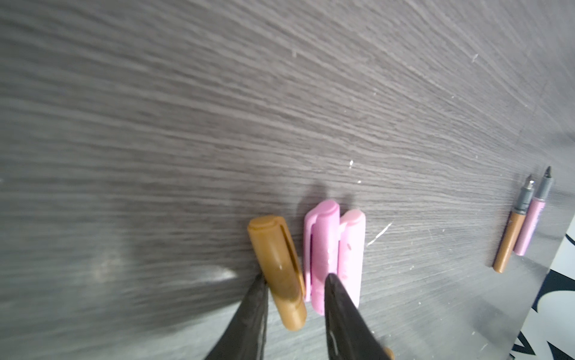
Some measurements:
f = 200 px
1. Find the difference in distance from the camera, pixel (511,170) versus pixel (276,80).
5.3 inches.
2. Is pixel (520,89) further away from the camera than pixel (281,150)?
Yes.
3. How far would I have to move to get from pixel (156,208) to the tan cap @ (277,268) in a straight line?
1.9 inches.
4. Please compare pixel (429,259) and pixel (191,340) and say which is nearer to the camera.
Pixel (191,340).
